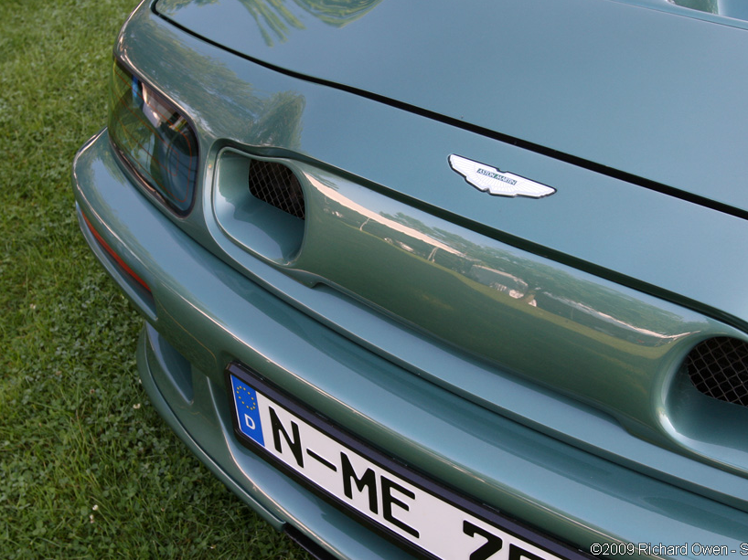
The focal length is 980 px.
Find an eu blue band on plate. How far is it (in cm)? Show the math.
Pixel: (247, 410)
Endpoints: (235, 375), (259, 444)
Size in the image = sqrt((259 - 235)^2 + (444 - 375)^2) = 73 px
Actual size ≈ 10.1 cm
Distance from the camera = focal length * actual size / size in the image = 980 * 10.1 / 73 = 135.6 cm
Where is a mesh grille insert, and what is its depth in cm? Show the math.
Pixel: (276, 186)
Endpoints: (249, 163), (303, 210)
Size in the image = sqrt((303 - 249)^2 + (210 - 163)^2) = 72 px
Actual size ≈ 10.1 cm
Distance from the camera = focal length * actual size / size in the image = 980 * 10.1 / 72 = 137.5 cm
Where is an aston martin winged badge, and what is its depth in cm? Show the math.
Pixel: (496, 179)
Endpoints: (447, 162), (554, 193)
Size in the image = sqrt((554 - 447)^2 + (193 - 162)^2) = 111 px
Actual size ≈ 13.0 cm
Distance from the camera = focal length * actual size / size in the image = 980 * 13.0 / 111 = 114.8 cm
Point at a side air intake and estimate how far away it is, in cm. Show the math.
Pixel: (260, 205)
Endpoints: (224, 148), (293, 258)
Size in the image = sqrt((293 - 224)^2 + (258 - 148)^2) = 130 px
Actual size ≈ 18.2 cm
Distance from the camera = focal length * actual size / size in the image = 980 * 18.2 / 130 = 137.2 cm
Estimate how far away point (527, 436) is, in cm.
113.8
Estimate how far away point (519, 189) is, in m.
1.130
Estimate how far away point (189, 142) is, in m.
1.387
